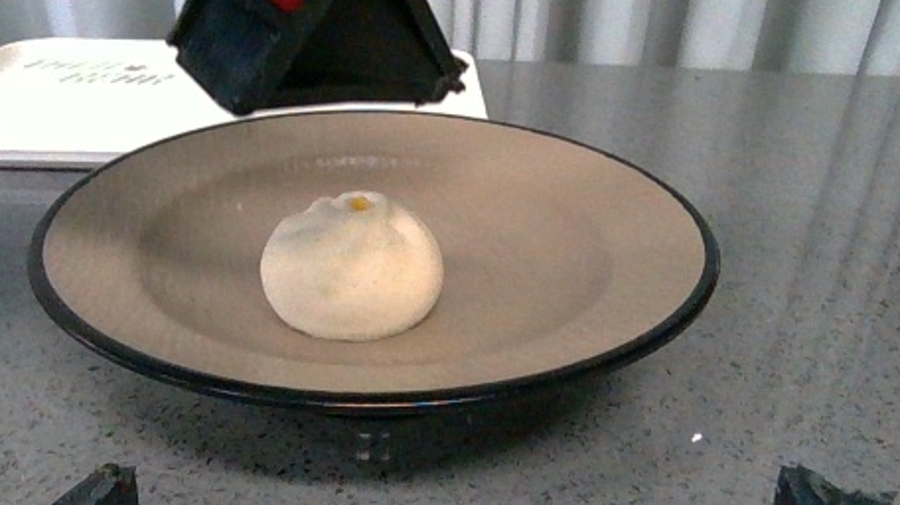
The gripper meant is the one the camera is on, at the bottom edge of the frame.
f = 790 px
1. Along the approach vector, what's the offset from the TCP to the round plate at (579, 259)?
6.9 inches
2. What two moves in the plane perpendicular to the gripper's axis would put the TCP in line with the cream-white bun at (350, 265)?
left: 0.6 inches, down: 1.3 inches
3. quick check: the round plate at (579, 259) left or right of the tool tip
right
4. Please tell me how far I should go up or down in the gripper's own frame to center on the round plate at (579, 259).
down: 2.1 inches
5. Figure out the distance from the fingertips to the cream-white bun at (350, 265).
5.4 inches
